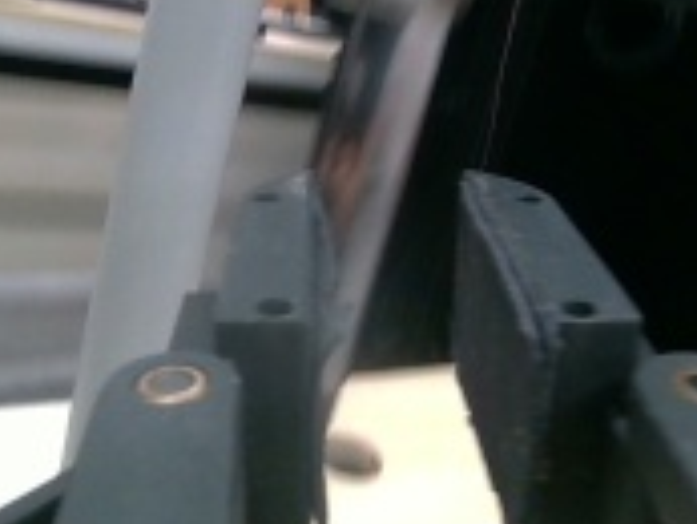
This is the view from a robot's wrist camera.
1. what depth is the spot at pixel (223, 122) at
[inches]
5.7 in
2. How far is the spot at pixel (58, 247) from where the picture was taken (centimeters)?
159.7 cm
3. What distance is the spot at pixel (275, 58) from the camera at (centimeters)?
160.0 cm
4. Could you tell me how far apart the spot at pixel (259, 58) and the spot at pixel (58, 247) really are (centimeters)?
51.1 cm
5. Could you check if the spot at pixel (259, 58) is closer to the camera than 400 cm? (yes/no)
Yes
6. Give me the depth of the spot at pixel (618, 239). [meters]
1.449 m
